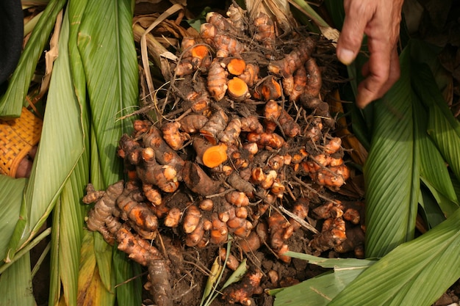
Please tell me the depth of the broad green leaf at (392,169) as seen from the camera. Measure in inches. A rough figure will do.
34 inches.
Does the turmeric root at (103,208) surpass 0.8 inches in width?
Yes.
